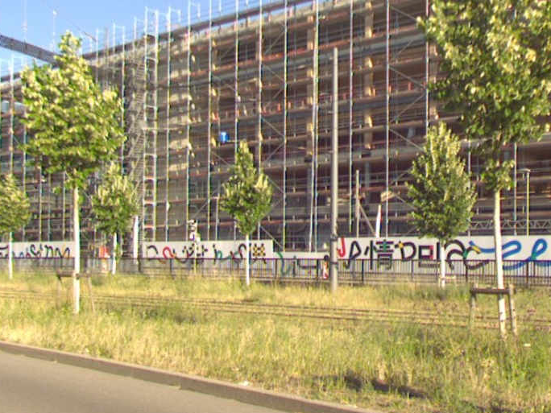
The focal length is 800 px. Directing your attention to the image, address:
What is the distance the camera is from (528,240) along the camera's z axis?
40164mm

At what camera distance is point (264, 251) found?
5801cm

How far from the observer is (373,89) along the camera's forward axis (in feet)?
218

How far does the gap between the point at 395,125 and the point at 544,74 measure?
4366 cm

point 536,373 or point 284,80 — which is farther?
point 284,80

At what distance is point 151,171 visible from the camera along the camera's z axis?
238ft

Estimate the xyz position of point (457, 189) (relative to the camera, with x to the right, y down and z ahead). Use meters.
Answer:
(6.55, -0.57, 28.35)

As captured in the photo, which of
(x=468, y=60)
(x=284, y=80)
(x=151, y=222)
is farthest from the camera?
(x=151, y=222)

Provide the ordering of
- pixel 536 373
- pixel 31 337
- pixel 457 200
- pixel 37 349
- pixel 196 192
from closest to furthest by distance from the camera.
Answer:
pixel 536 373 → pixel 37 349 → pixel 31 337 → pixel 457 200 → pixel 196 192

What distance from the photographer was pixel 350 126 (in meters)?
55.1

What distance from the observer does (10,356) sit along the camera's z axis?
11886mm

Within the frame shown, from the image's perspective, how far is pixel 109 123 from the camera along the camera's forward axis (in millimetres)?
17510

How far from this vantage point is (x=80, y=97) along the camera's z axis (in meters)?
16.8

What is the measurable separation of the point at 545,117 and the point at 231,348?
545cm

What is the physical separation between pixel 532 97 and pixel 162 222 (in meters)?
62.9

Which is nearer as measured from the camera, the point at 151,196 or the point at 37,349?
the point at 37,349

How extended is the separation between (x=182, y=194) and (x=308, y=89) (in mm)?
15831

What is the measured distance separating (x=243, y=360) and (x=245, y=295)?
72.2 ft

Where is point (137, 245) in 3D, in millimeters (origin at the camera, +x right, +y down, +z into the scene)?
(-12382, 3466, 73546)

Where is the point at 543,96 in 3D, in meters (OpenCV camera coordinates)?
(3.34, -1.34, 9.87)

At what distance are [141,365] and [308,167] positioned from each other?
5038 centimetres

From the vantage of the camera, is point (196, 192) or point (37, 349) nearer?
point (37, 349)

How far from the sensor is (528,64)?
389 inches
